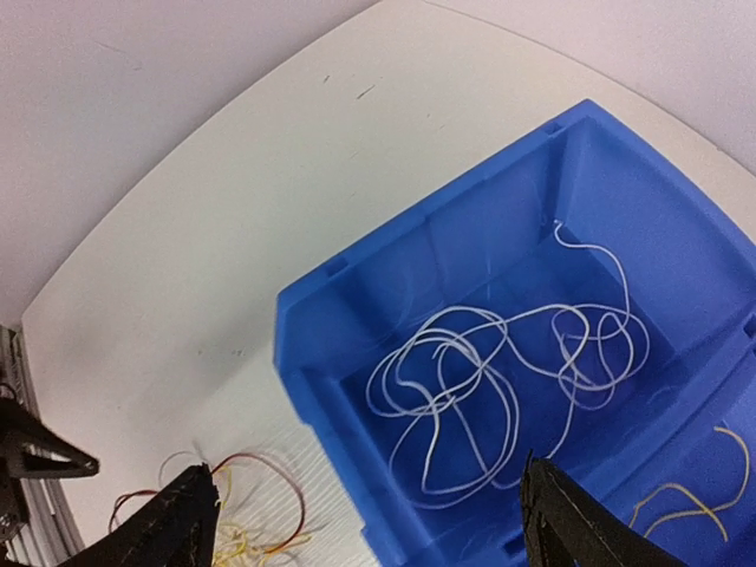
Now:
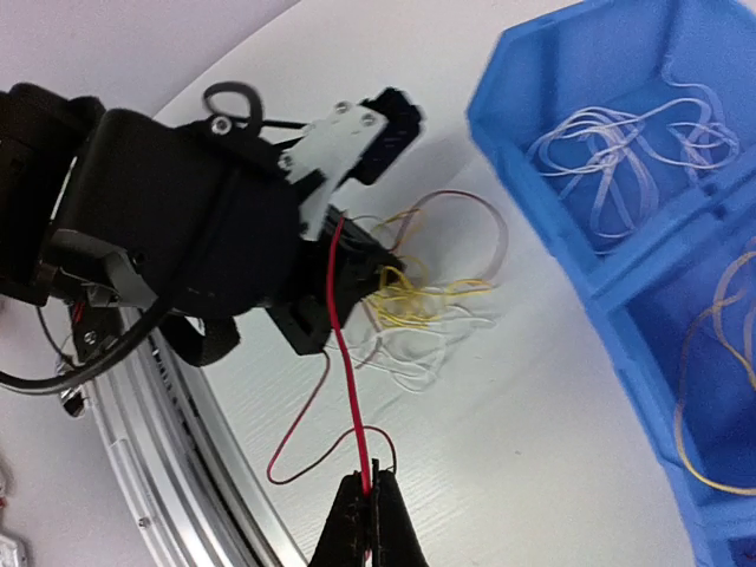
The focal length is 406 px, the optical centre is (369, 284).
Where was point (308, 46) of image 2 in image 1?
[166, 218]
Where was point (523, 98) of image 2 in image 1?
[339, 338]
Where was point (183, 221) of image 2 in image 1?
moved
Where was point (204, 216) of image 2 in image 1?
moved
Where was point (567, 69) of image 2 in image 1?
[392, 296]
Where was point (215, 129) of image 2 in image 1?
moved
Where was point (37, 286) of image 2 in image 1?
moved
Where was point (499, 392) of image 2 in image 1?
out of view
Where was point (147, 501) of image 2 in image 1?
out of view
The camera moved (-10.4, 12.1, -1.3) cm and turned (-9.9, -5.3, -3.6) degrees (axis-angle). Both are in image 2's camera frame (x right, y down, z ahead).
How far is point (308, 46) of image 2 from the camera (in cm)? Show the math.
In image 1: (166, 218)
Lens distortion: too large to triangulate
Estimated depth ≈ 40.8 cm
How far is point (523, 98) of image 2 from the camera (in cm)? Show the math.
In image 1: (339, 338)
Lens distortion: too large to triangulate
Estimated depth ≈ 25.1 cm
